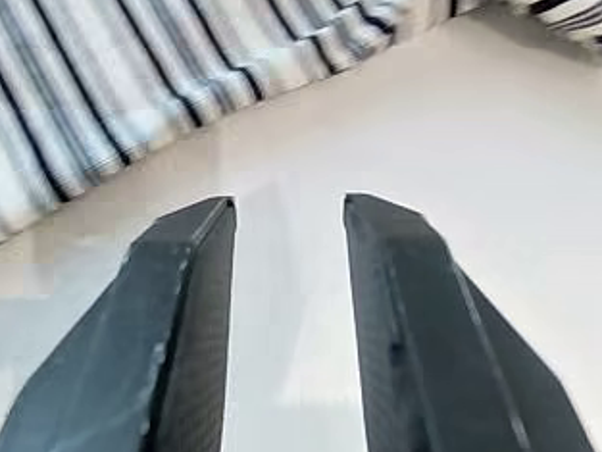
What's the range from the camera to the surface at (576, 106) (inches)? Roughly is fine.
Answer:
It's roughly 7 inches from the lens.
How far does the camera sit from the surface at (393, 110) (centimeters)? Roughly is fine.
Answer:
16 centimeters or so.
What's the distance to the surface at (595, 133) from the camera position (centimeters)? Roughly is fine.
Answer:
Looks like 17 centimeters.
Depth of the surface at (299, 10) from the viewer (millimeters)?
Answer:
Estimated at 165 millimeters.
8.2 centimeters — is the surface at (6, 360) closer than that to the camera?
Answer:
no
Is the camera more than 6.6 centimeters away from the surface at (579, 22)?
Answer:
yes
